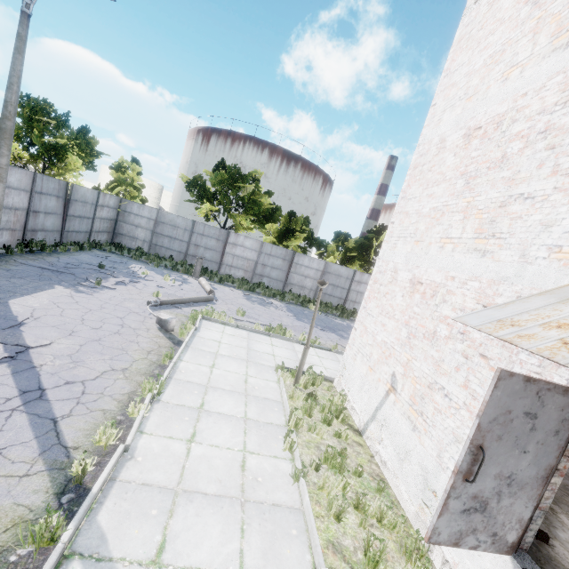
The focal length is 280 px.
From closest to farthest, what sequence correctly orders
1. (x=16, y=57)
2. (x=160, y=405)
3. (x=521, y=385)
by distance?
(x=521, y=385) < (x=160, y=405) < (x=16, y=57)

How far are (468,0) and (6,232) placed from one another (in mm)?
19184

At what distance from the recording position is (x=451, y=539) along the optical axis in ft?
10.6

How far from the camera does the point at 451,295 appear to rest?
5523 millimetres

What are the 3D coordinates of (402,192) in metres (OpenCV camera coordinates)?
(3.58, -2.79, 8.64)

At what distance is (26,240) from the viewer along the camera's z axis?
1390 cm

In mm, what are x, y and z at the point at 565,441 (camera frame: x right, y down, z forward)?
(3166, 1766, 3201)

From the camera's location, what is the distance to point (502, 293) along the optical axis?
447cm

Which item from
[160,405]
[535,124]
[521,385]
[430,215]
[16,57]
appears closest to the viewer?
[521,385]

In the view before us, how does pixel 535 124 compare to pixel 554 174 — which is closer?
pixel 554 174

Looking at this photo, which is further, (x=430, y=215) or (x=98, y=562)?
(x=430, y=215)

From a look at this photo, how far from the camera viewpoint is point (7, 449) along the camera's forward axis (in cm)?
406

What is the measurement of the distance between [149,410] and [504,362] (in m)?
6.27

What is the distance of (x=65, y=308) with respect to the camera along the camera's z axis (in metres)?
9.04

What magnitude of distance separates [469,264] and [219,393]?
20.2 ft

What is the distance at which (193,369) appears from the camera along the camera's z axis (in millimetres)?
7754

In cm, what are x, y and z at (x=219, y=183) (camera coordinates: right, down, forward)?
(-541, -836, 2356)

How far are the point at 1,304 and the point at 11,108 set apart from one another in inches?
264

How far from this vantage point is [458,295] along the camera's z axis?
17.5ft

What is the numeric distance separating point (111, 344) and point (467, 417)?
8251 millimetres

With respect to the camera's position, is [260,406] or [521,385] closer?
[521,385]

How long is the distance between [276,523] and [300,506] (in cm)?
57

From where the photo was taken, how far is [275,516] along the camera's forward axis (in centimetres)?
431
